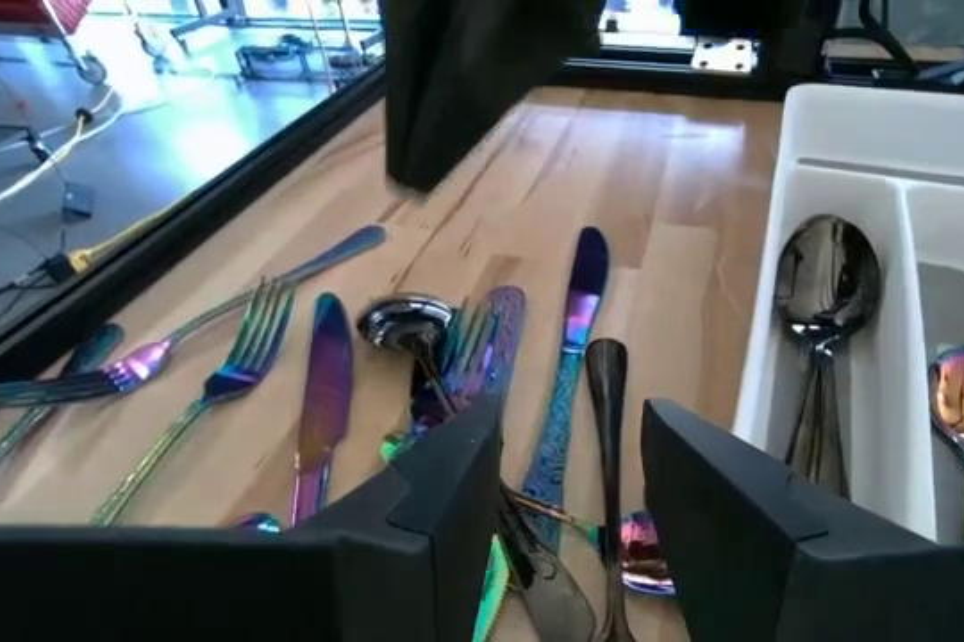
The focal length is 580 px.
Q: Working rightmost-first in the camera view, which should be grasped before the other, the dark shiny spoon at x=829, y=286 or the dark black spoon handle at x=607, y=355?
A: The dark shiny spoon
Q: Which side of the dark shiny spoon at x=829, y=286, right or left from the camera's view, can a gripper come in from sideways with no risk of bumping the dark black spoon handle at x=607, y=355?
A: Right
